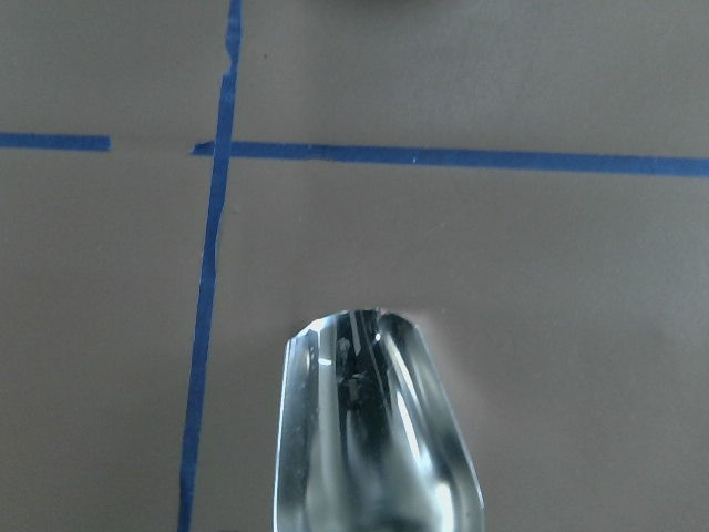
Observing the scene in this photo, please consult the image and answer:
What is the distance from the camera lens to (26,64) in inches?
12.89

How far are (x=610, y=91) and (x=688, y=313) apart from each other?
12.5 cm

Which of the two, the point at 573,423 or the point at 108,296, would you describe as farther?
the point at 108,296

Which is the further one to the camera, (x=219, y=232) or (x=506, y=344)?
(x=219, y=232)

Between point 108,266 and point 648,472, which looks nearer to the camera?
point 648,472

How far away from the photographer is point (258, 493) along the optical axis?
0.947 ft

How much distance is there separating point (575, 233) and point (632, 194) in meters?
0.04

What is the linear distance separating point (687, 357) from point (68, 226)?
0.36m

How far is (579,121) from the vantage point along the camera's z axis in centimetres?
27.9

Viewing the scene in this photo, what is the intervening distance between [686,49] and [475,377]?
210 mm

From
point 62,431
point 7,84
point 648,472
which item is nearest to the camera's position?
point 648,472

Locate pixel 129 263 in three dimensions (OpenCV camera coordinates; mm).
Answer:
(-137, -1, 309)

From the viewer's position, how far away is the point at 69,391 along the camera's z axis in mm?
308

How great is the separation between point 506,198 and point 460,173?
0.095 ft

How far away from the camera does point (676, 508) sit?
0.854ft

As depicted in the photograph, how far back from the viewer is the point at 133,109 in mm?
315

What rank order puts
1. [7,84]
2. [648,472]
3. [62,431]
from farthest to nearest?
[7,84], [62,431], [648,472]

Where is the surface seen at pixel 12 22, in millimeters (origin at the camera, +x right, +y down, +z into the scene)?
(-223, -157, 331)

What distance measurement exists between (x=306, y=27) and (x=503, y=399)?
24.1 cm

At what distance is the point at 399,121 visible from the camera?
293mm

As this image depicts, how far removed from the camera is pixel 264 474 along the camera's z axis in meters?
0.29

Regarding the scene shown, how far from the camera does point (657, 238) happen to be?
270mm

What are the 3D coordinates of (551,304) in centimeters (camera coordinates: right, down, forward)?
(10.5, 2.1, 27.5)
